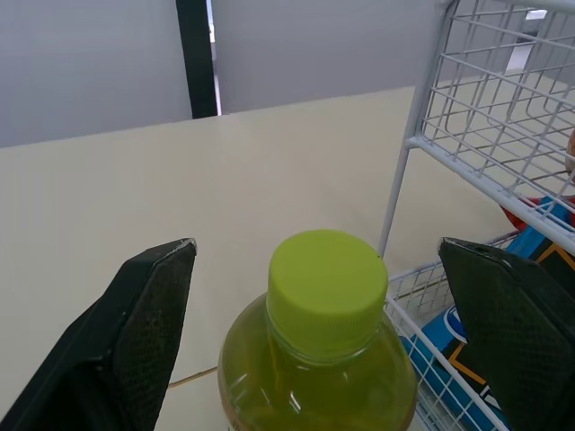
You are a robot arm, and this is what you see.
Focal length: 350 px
<question>How much distance separates the camera from the spot at column 281, row 353, in cm? Just the number.</question>
<answer>8.8</answer>
<question>Camera-to-lime cap @ column 323, row 281 range, in cm? Just the number.</question>
<answer>7.8</answer>
<question>Compared with the spot at column 322, row 368, is the spot at column 41, row 35 farther from the camera?</question>
<answer>Yes.</answer>
<question>farther from camera: the spot at column 276, row 398 than the spot at column 224, row 51?</question>
<answer>No.</answer>
<question>Can you tell how far the spot at column 302, row 252 is from the camera, in cm? Just the number.</question>
<answer>8.5</answer>
<question>what is distance of the spot at column 517, row 312 to the camera
Report lengths in cm. Just the number.</question>
<answer>6.8</answer>
